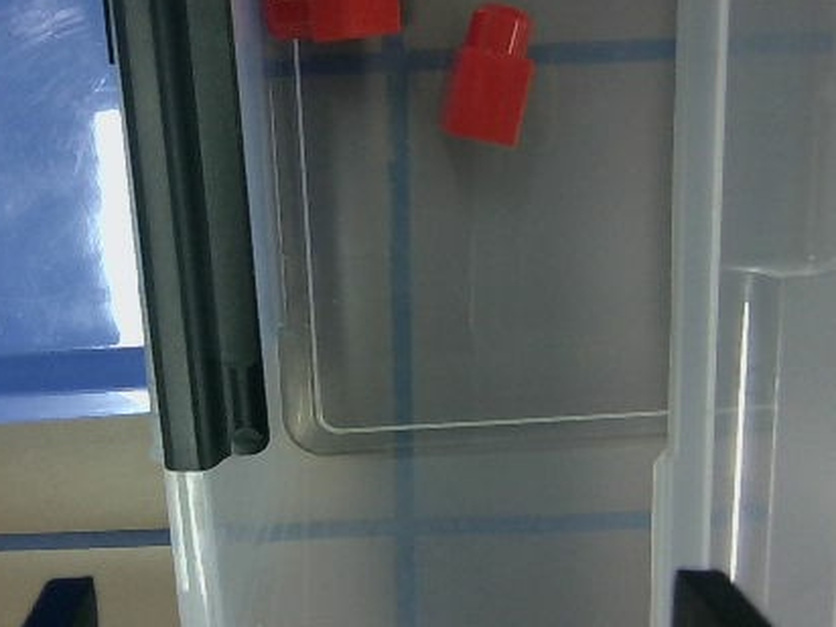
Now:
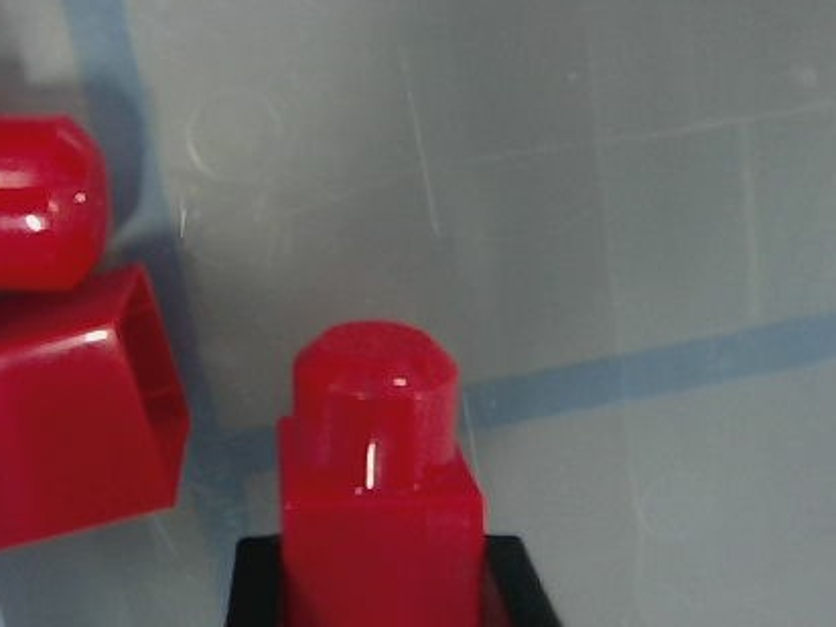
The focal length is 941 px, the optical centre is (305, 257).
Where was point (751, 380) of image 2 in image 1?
[630, 58]
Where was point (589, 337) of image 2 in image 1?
[563, 28]
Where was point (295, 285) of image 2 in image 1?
out of view
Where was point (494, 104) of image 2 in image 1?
out of view
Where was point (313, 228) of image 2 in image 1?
out of view
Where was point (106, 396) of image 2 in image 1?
out of view
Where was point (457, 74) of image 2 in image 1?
out of view
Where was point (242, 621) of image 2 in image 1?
on the gripper
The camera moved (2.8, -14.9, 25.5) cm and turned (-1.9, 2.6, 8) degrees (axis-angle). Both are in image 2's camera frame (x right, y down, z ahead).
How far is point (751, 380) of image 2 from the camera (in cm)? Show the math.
Same point in image 1: (630, 58)
Lens distortion: small
Without the rotation = (630, 58) rotated by (1.9, -2.6, -8) degrees = (553, -12)
Disparity in y = -12 - 380 = -392 px
Pixels from centre = -12 - 257 = -269 px
Depth = (focal length · move down - pixels from centre · move ahead) / disparity = (941 · (-14.9) - (-269) · 25.5) / (-392) = (-14020.9 - (-6859.5)) / (-392) = -7161.4 / (-392) = 18.3 cm
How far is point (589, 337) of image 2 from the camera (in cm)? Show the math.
Same point in image 1: (563, 28)
Lens distortion: small
Without the rotation = (563, 28) rotated by (1.9, -2.6, -8) degrees = (484, -33)
Disparity in y = -33 - 337 = -370 px
Pixels from centre = -33 - 257 = -290 px
Depth = (focal length · move down - pixels from centre · move ahead) / disparity = (941 · (-14.9) - (-290) · 25.5) / (-370) = (-14020.9 - (-7395)) / (-370) = -6625.9 / (-370) = 17.9 cm
